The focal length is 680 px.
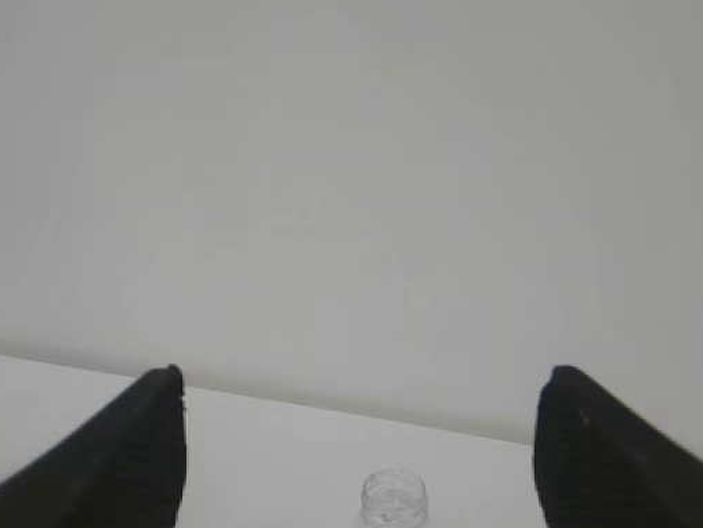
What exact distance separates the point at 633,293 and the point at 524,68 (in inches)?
8.00

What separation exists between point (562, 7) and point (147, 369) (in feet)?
1.76

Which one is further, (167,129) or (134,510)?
(167,129)

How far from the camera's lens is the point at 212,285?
671 millimetres

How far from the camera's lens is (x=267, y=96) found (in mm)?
581

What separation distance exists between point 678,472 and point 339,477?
512 millimetres

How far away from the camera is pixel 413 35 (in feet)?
1.73

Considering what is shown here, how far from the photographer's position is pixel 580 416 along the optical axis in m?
0.10

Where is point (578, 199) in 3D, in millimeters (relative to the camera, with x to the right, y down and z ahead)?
(181, -51, 538)

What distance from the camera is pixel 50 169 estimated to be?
67.5 centimetres

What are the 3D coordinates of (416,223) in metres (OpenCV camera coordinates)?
(0.056, -0.035, 0.585)

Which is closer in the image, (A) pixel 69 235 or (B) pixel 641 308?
(B) pixel 641 308

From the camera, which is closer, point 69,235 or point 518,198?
point 518,198

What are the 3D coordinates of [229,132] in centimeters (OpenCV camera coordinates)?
(-10.8, -11.8, 60.4)

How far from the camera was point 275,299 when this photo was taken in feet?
2.15

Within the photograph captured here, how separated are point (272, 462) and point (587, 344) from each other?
11.36 inches

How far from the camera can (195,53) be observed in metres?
0.59

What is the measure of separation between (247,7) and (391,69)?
0.428 feet

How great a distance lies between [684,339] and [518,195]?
17.9cm

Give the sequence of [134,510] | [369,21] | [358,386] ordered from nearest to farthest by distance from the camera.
[134,510] → [369,21] → [358,386]

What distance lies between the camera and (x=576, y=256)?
0.56 metres

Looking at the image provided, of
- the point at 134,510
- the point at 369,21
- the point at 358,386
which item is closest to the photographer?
the point at 134,510

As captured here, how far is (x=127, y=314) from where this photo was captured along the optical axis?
71.4 centimetres
